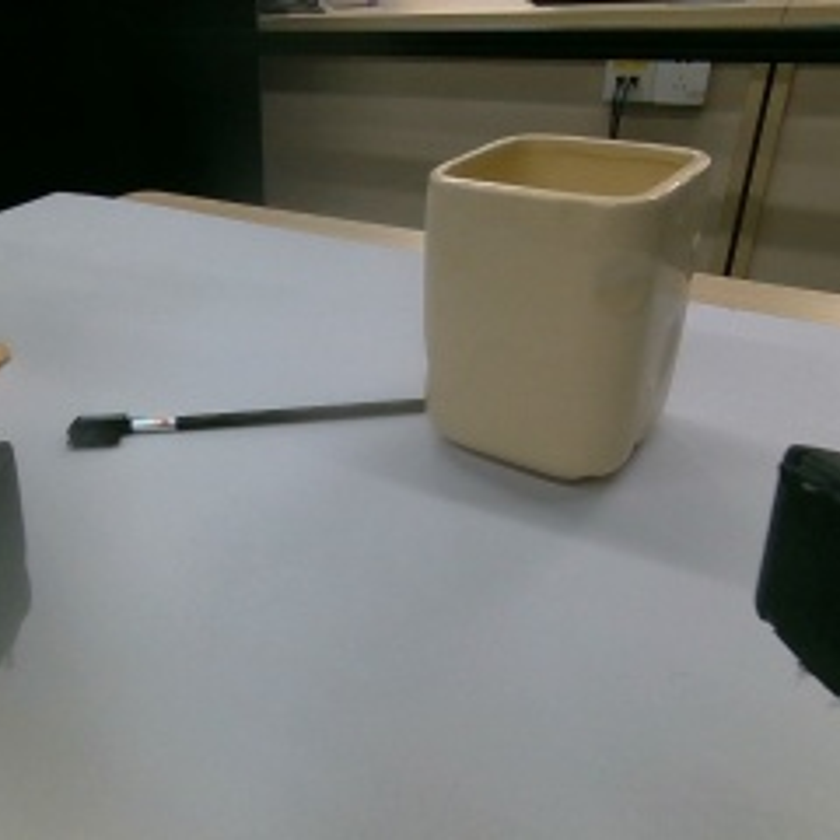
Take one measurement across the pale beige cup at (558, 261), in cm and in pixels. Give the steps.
Physical size ~ 13.4 cm
Edge pixels: (535, 471), (572, 137)
Size in the image = sqrt((572 - 535)**2 + (471 - 137)**2) = 336 px
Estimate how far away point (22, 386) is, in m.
0.39
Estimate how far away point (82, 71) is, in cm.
115.8
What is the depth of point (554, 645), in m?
0.23
